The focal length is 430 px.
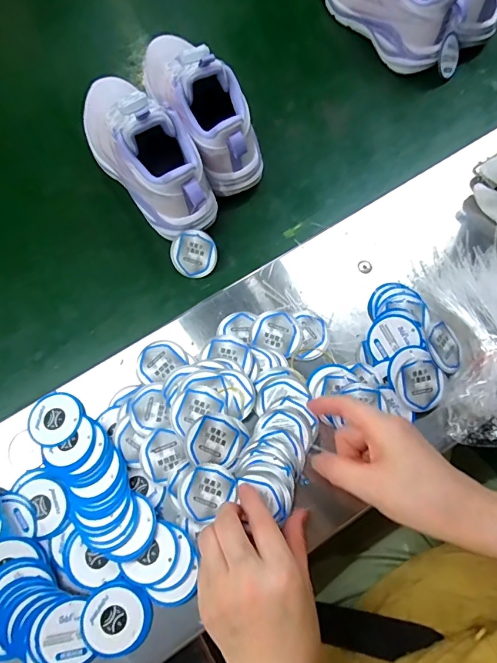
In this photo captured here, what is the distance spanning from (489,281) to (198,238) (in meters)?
0.282

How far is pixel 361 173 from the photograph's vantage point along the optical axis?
0.500m

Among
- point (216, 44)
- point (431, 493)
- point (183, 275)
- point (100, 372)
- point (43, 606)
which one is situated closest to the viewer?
point (431, 493)

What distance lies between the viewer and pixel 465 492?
277 millimetres

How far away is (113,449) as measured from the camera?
37.3cm

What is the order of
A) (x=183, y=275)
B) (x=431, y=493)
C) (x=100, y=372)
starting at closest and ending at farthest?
(x=431, y=493) → (x=100, y=372) → (x=183, y=275)

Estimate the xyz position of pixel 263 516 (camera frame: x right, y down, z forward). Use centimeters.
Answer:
(1.1, 13.7, 32.1)

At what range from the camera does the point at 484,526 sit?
0.873 feet

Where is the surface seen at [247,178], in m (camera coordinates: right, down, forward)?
(-0.002, -0.162, 0.461)

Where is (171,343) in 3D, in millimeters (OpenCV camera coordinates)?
(-73, 11, 407)

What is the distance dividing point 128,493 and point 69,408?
0.094 metres

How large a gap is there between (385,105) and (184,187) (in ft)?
1.001

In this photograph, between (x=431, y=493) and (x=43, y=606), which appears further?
(x=43, y=606)

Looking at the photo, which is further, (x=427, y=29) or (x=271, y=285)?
(x=427, y=29)

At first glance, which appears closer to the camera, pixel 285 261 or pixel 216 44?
pixel 285 261

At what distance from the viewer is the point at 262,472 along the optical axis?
1.188 ft

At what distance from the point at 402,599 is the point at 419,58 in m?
0.582

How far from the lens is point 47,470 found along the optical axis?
0.366 meters

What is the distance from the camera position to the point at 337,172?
1.659 ft

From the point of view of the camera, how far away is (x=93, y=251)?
0.462m

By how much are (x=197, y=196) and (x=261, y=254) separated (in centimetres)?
10.1

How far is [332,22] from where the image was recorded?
562mm

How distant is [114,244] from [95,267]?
1.23 inches
